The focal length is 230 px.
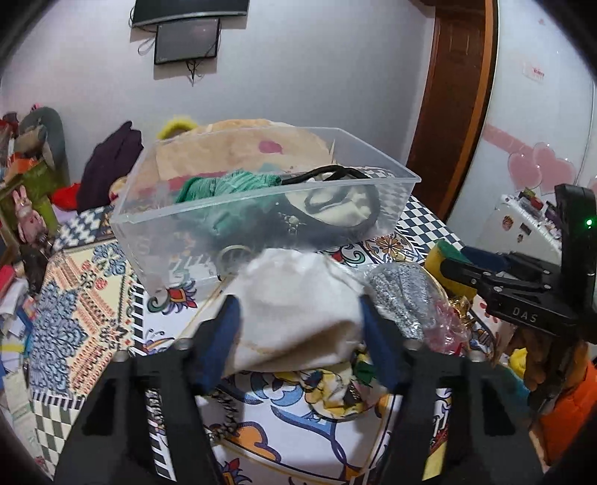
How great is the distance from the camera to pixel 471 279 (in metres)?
0.142

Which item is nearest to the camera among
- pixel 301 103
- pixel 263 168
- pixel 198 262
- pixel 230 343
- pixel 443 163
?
pixel 230 343

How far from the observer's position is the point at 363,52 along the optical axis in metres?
1.327

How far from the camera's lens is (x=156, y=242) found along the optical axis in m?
0.128

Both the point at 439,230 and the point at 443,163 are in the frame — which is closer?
the point at 439,230

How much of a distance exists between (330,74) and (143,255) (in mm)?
1818

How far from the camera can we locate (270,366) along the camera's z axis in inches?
4.37

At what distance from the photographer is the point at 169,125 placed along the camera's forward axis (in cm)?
118.2

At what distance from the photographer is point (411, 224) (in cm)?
26.9

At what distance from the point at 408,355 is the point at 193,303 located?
0.149 m

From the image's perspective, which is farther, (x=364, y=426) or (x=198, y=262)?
(x=198, y=262)

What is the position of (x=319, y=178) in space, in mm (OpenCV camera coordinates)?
(24, -75, 266)

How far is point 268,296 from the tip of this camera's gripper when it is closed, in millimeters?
24

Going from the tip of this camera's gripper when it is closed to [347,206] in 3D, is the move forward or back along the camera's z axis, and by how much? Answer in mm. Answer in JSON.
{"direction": "forward", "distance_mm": 52}

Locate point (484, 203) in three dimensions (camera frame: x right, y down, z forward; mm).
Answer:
(1065, -218, 992)

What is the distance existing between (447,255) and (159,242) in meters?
0.230

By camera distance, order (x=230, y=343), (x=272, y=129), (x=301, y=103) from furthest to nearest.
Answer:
(x=301, y=103) → (x=272, y=129) → (x=230, y=343)

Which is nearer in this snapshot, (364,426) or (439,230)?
(364,426)

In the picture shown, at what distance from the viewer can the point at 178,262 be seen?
0.150 meters

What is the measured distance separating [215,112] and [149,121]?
0.458m

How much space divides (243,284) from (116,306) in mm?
126

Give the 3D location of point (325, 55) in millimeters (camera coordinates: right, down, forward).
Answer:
(192, -1360, 1273)

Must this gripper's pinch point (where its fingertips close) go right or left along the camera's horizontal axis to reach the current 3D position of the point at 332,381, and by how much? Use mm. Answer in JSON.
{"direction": "right", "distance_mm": 18}

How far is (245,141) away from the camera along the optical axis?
0.262m

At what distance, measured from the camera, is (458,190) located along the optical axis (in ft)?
3.767

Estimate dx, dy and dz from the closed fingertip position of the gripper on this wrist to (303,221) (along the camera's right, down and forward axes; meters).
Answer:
(0.004, -0.049, 0.044)

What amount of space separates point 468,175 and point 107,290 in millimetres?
1570
